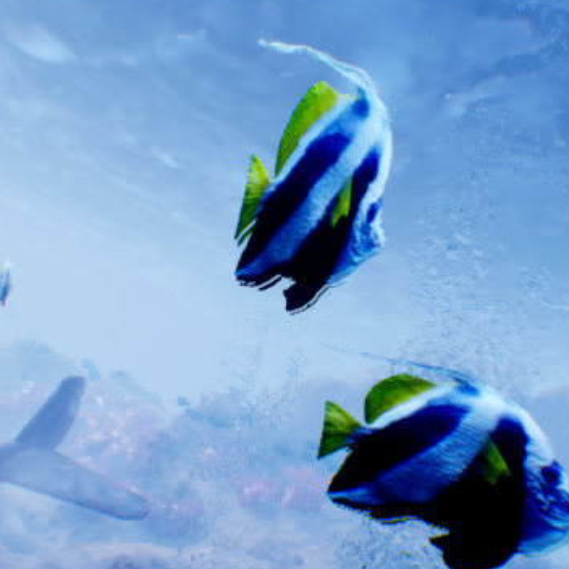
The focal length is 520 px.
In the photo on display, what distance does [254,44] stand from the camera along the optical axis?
13.5 meters

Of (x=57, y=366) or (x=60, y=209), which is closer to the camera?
(x=57, y=366)

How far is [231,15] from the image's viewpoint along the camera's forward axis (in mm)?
12754

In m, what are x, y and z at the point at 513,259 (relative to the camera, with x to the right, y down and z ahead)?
(9.05, -0.95, 20.59)

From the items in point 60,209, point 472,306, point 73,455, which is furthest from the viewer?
point 60,209

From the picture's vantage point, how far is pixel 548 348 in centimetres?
3090

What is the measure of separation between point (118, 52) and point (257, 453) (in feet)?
48.9

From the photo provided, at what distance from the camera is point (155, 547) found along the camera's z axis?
1016cm

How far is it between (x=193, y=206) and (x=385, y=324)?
62.1ft

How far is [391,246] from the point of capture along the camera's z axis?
23.8 meters

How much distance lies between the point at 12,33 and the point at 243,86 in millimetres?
8258

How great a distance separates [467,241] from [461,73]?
9.60m

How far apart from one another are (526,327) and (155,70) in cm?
2299

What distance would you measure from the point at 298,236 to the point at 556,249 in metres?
19.7

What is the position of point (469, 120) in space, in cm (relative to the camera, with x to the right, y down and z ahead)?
(473, -417, 1343)

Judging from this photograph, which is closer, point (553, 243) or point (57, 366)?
point (553, 243)

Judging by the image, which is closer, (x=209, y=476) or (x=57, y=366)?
(x=209, y=476)

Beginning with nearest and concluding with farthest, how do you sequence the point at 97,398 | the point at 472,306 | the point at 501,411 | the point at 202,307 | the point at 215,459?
1. the point at 501,411
2. the point at 215,459
3. the point at 97,398
4. the point at 472,306
5. the point at 202,307

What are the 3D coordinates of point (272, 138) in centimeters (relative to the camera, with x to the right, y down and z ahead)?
(-43, -498, 1792)

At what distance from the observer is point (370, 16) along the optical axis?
37.1 feet

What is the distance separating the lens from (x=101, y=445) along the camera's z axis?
765 inches

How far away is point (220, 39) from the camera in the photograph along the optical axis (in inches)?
543

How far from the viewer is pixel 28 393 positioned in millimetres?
21164
